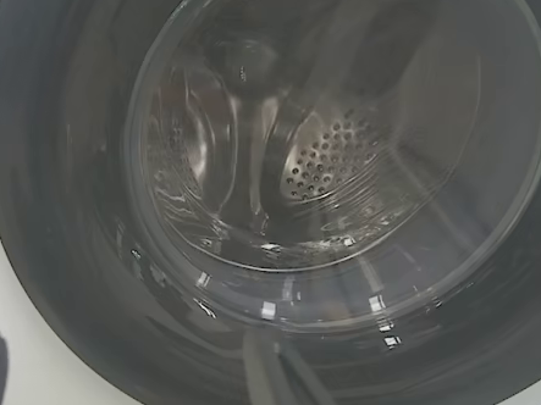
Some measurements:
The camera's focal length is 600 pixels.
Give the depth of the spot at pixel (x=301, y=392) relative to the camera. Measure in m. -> 0.100
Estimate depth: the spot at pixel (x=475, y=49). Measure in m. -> 0.444
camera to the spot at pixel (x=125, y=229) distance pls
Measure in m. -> 0.441
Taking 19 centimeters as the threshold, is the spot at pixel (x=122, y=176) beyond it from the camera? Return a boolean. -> True
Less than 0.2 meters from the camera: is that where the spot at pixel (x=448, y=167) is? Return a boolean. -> False
